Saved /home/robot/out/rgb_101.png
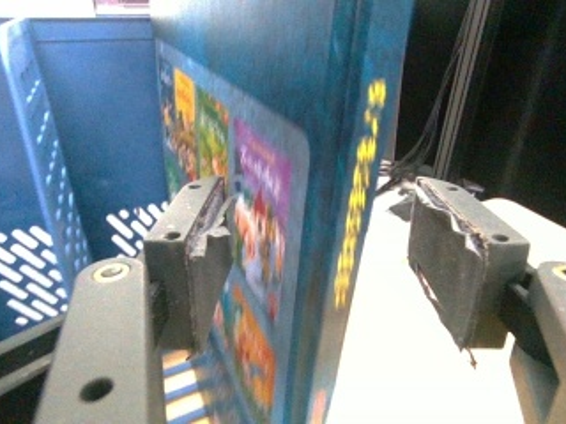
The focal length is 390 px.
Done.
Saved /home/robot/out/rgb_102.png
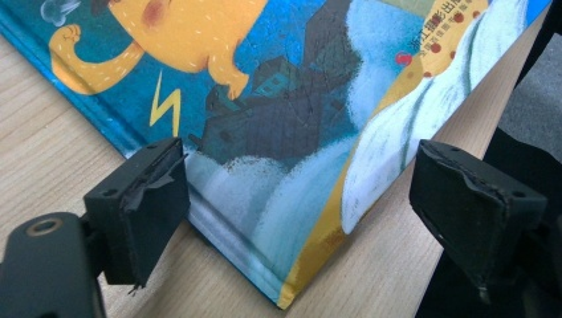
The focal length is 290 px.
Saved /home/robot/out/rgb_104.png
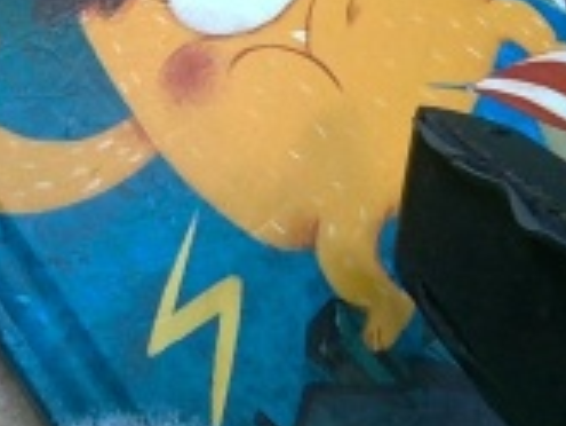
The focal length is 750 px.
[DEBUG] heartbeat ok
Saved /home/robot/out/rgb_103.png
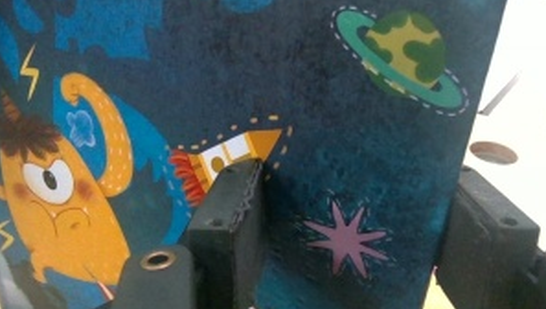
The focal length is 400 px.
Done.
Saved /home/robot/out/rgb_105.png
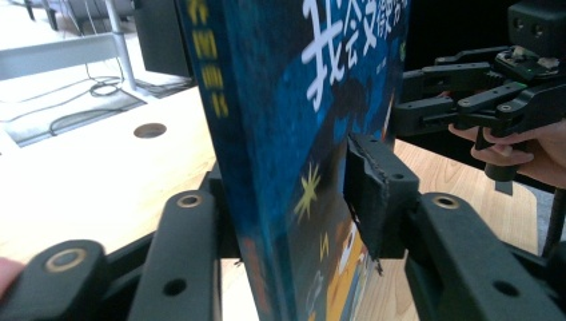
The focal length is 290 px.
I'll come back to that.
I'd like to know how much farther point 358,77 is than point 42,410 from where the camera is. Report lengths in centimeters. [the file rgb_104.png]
3.8 centimeters
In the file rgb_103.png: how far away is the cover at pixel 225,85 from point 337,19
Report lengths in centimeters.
3.1 centimeters
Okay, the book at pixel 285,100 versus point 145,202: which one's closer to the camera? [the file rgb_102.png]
point 145,202
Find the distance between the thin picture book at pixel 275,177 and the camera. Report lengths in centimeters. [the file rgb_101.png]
9.5 centimeters
